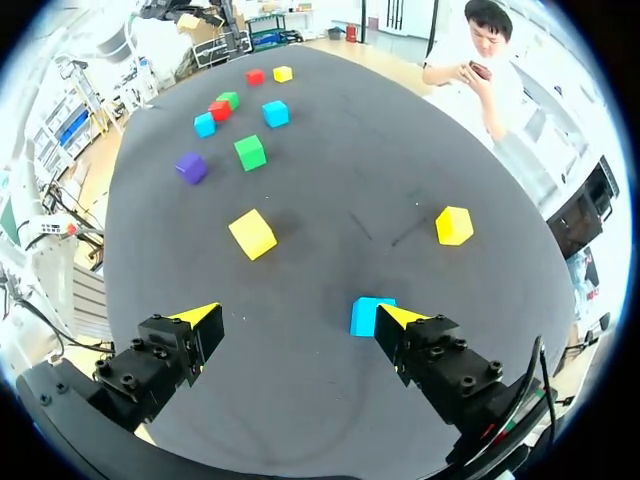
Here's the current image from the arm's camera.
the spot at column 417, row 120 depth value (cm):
30.2
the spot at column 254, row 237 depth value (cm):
17.9
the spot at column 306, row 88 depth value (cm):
36.2
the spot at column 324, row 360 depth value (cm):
15.5
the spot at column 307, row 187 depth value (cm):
23.8
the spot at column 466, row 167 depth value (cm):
24.8
